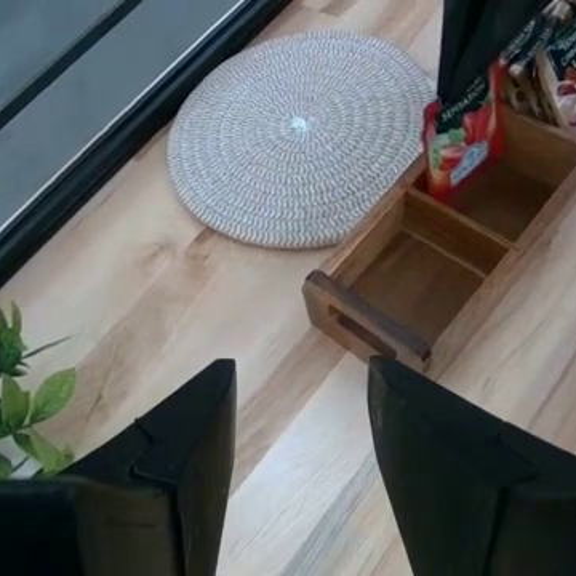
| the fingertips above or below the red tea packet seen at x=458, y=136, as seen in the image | below |
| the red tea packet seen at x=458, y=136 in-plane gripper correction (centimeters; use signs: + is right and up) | [+9.6, +4.0] |
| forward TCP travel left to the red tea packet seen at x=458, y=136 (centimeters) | 19.1 |
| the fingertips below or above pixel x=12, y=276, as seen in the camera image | below |
